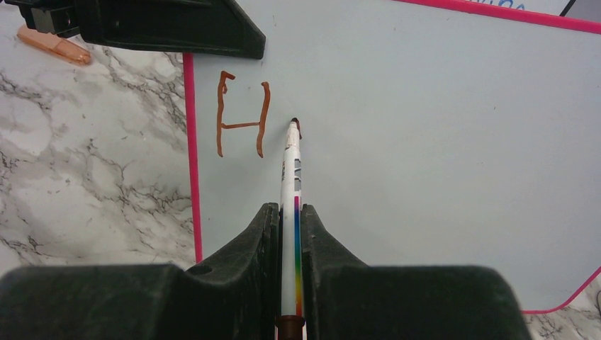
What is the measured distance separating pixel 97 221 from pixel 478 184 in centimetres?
37.8

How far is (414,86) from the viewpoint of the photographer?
195 mm

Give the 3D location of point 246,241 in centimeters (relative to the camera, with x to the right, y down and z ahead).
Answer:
(-1.8, 2.2, 9.7)

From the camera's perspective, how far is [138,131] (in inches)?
14.69

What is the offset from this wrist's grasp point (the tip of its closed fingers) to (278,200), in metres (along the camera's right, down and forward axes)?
(-0.013, 0.003, 0.086)

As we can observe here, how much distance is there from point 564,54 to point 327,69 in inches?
5.96

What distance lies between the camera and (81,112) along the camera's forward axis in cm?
36.7

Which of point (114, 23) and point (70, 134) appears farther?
point (70, 134)

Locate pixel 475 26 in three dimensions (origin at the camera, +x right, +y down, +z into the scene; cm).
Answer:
(10.2, -8.5, 17.8)

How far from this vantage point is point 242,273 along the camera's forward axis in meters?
0.07

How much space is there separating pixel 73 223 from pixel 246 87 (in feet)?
0.90

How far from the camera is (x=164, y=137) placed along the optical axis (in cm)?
37.7

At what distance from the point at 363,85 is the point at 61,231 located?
34.2 centimetres

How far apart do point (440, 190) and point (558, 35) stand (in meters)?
0.12

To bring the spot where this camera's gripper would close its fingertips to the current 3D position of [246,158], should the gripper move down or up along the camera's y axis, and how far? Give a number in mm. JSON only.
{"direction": "up", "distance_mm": 28}

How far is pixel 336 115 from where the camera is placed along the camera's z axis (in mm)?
202

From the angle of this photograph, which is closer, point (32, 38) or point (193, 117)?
point (193, 117)

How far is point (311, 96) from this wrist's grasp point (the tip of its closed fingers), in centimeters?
8.1

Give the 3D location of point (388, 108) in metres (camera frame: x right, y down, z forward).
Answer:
(0.056, -0.042, 0.202)

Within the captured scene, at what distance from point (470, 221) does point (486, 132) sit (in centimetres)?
8.9

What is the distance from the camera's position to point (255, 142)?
0.21 metres

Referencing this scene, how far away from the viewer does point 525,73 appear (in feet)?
0.65

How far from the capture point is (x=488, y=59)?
0.19m

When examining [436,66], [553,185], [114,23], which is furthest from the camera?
[553,185]

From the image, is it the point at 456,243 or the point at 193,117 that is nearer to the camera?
the point at 193,117

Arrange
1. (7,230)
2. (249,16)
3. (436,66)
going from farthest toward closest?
1. (7,230)
2. (436,66)
3. (249,16)

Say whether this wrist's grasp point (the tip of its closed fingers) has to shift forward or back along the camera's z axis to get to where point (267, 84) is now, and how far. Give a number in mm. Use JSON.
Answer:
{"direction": "forward", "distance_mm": 37}
